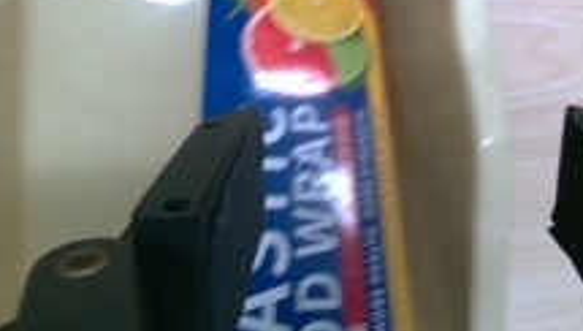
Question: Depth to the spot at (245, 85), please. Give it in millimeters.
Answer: Around 162 millimeters.

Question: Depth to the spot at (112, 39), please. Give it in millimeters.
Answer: Around 270 millimeters.

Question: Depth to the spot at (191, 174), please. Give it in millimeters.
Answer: Around 82 millimeters.

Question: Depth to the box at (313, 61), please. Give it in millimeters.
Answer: Around 166 millimeters.

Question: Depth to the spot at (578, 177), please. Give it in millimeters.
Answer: Around 90 millimeters.

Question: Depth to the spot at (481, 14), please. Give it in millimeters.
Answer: Around 148 millimeters.

